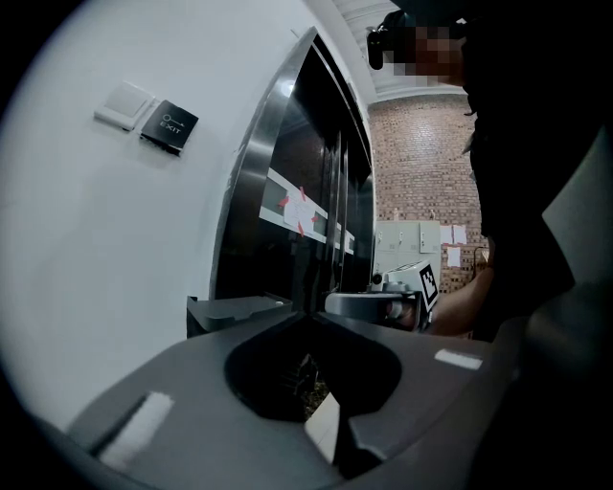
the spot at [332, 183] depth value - 1.211 m
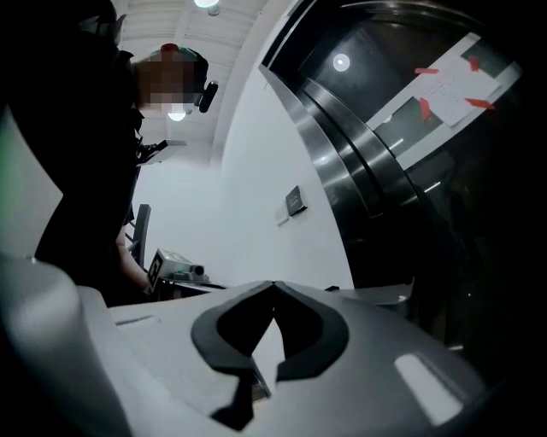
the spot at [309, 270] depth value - 0.374 m
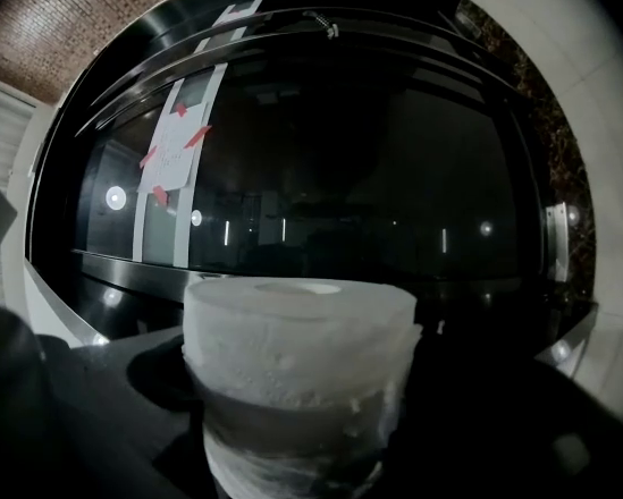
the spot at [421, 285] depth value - 0.337 m
